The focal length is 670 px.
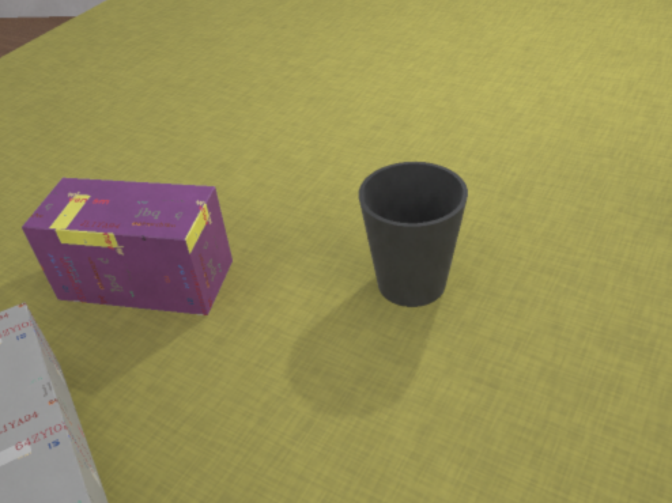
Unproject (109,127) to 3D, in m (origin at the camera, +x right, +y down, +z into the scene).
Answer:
(-0.238, -0.131, 0.699)

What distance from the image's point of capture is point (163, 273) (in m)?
0.460

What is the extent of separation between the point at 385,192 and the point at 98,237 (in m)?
0.199

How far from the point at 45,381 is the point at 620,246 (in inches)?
15.99

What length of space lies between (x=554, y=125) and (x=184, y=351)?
0.402 meters

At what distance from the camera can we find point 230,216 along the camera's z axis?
56.8 centimetres

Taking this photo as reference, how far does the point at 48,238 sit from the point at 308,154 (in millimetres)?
258

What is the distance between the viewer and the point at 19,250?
21.81 inches

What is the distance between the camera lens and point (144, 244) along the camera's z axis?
44.3cm

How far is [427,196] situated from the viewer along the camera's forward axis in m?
0.473

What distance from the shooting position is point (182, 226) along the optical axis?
1.455 feet

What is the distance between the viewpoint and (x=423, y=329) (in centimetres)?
45.7

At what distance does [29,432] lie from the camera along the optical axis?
33.8cm

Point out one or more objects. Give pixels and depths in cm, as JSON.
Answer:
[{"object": "box", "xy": [132, 244], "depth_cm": 44.6}, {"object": "cup", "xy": [412, 246], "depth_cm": 42.6}]

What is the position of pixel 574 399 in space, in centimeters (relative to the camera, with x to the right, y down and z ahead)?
(14.4, 8.9, 40.7)
